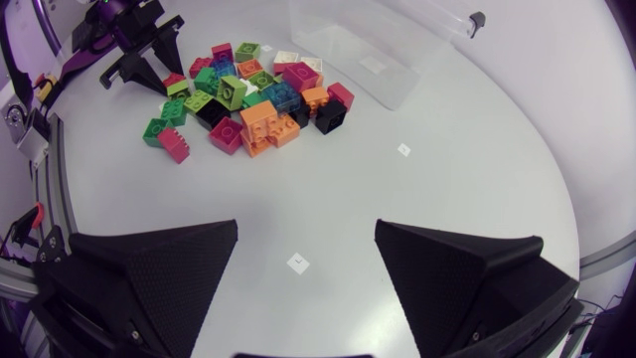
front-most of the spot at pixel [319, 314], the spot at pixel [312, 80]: the spot at pixel [319, 314]
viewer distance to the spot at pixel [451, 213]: 24.7 cm
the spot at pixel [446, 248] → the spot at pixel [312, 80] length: 24.5 cm
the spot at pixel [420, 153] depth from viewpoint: 28.3 cm
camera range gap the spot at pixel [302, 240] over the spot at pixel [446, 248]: 16.7 cm
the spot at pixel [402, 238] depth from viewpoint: 7.8 cm
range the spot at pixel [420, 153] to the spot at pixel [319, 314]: 23.7 cm
